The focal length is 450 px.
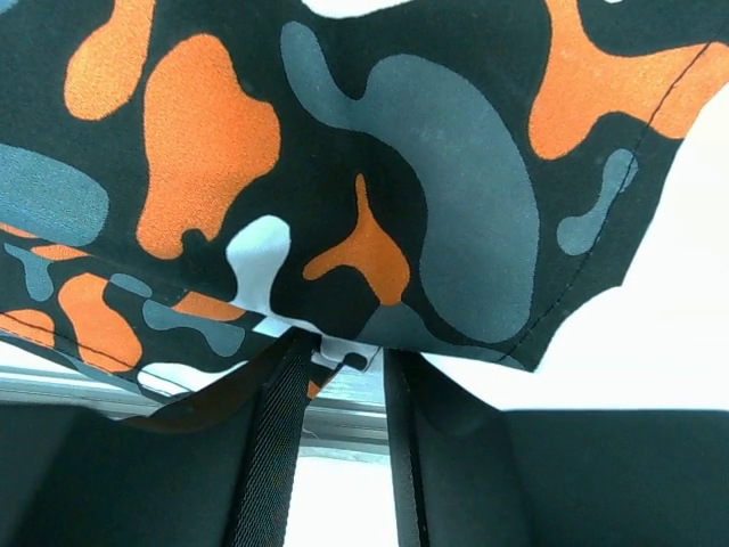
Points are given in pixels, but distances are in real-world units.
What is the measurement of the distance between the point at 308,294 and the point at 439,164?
46 millimetres

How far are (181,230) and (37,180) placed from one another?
2.7 cm

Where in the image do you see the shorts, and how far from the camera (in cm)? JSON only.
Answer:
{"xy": [343, 137], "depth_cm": 9.8}

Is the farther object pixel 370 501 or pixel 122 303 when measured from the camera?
pixel 370 501

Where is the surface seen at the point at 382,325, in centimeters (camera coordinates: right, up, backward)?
(0.3, -1.0, -11.7)

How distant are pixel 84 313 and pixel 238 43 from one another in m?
0.115

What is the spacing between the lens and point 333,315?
11.8 cm

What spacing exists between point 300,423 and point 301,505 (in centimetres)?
11.9

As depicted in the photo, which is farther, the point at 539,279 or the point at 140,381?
the point at 140,381

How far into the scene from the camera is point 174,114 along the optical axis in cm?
8.1

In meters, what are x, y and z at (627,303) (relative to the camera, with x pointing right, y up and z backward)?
(0.087, -0.005, -0.150)

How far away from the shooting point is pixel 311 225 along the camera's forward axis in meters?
0.103

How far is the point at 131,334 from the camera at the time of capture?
15.7cm

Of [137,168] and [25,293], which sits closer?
[137,168]

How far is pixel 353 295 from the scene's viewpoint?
11.5 centimetres

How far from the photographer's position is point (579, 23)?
0.086 metres

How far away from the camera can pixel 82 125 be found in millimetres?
79

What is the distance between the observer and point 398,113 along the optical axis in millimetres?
93
